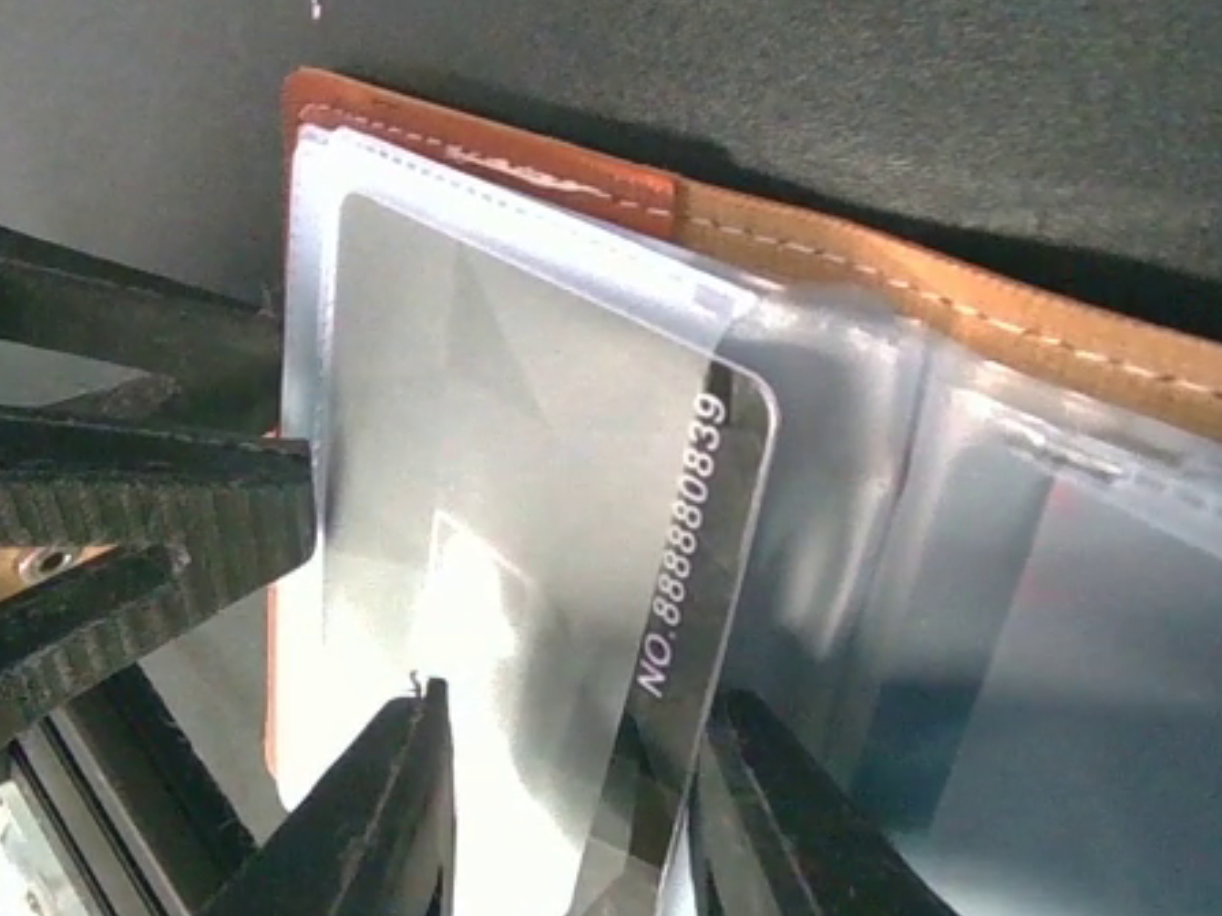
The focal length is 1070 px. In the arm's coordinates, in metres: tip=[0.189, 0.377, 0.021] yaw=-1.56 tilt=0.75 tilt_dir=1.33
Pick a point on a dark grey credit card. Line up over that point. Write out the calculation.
Dark grey credit card: at (553, 427)
Where the gripper would land: (572, 747)
Offset right in the picture ≈ -0.003 m
Offset up in the picture ≈ 0.029 m
Picture right, in the arm's axes = (cos(yaw), sin(yaw)) = (cos(-1.56), sin(-1.56)) = (0.011, -1.000)
Picture up, in the arm's axes = (-sin(yaw), cos(yaw)) = (1.000, 0.011)
Move = offset right × picture right + offset up × picture up = -0.003 × (0.011, -1.000) + 0.029 × (1.000, 0.011) = (0.029, 0.003) m
Goal = tip + move = (0.189, 0.377) + (0.029, 0.003) = (0.218, 0.380) m
Distance to move = √(0.029² + 0.003²) = 0.029 m
Already lined up (within 0.02 m)? 0.029 ≥ 0.02, so no
